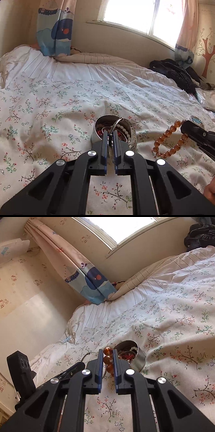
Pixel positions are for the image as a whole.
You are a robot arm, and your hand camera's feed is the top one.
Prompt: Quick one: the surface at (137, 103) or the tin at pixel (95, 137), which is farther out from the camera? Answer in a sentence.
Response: Depth comparison of the tin at pixel (95, 137) and the surface at (137, 103): the farther is the surface at (137, 103).

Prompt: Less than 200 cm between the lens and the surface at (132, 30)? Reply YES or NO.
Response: YES

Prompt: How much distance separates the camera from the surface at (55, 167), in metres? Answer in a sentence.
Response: The range from the camera to the surface at (55, 167) is 0.060 m.

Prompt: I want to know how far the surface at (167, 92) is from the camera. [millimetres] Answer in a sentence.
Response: Measured from the camera, the surface at (167, 92) is 632 mm away.

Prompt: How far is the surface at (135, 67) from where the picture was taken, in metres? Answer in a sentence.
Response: The surface at (135, 67) lies at roughly 0.815 m from the camera.

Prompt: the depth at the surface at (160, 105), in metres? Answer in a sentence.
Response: The z-distance from the camera to the surface at (160, 105) is 0.426 m.

